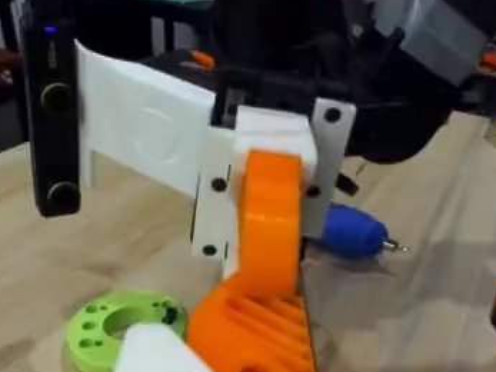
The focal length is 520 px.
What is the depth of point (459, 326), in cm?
43.7
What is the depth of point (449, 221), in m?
0.589
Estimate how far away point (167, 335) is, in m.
0.156
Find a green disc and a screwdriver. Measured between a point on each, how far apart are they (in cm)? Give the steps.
Green disc: at (100, 322), depth ≈ 38.9 cm
Screwdriver: at (355, 238), depth ≈ 48.9 cm
Gap in the image plane ≈ 21.9 cm
Depth gap = 48.9 - 38.9 = 10.0 cm
Distance = √(gap in the image plane² + depth gap²) = √(21.9² + 10.0²) = 24.1 cm
